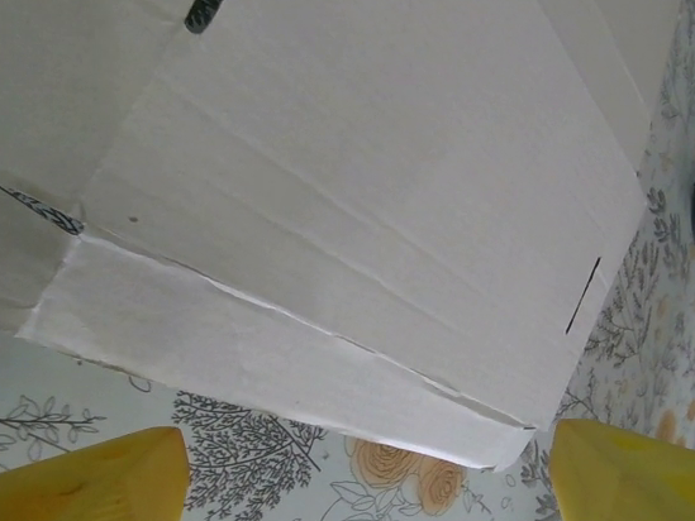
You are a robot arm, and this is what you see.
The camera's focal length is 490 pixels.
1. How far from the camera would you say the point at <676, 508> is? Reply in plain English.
Roughly 6.0 centimeters.
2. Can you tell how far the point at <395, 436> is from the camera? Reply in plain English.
The depth is 16.7 centimeters.
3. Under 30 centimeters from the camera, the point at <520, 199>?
Yes.
